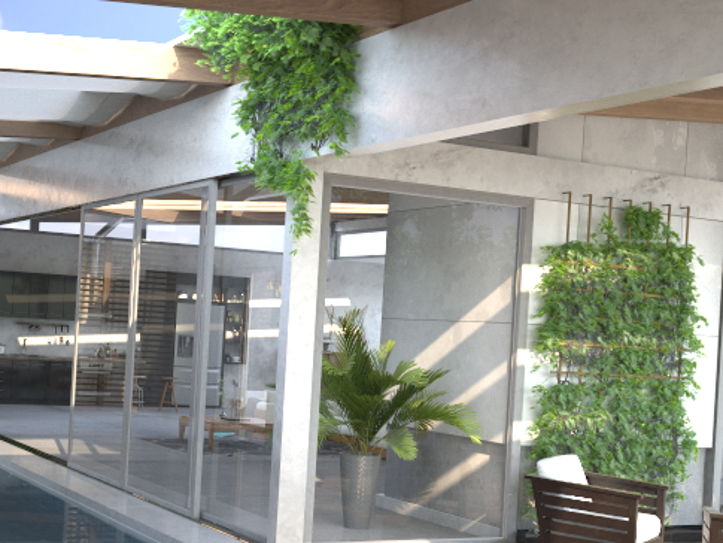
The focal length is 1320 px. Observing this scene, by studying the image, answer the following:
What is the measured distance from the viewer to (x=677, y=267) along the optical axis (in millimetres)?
10750

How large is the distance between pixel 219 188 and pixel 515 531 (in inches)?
142

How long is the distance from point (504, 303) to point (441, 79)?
115 inches

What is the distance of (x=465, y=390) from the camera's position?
391 inches

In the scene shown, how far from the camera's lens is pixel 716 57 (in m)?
5.59

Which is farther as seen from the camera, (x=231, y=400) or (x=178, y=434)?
(x=178, y=434)

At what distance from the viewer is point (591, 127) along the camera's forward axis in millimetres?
10472

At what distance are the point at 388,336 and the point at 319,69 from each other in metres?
2.12

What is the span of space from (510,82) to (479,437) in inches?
148

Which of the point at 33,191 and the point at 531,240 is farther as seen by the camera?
the point at 33,191

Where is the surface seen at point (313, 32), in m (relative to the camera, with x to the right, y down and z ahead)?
(-0.29, -1.47, 8.26)

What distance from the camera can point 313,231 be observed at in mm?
9279

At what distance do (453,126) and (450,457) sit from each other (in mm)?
3282

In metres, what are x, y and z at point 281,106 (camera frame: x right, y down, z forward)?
(-0.56, -1.14, 9.26)

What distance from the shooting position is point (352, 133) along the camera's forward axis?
851cm

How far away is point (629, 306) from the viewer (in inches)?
412

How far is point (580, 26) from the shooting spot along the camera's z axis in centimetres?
645

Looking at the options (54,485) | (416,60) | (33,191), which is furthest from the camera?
(33,191)

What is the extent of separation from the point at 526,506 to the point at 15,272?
15.0 meters

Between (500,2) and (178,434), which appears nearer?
(500,2)

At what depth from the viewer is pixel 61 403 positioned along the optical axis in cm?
2321

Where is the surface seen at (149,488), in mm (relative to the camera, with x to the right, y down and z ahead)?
(-1846, 1893, 11481)

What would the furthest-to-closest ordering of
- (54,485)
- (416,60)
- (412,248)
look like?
1. (54,485)
2. (412,248)
3. (416,60)
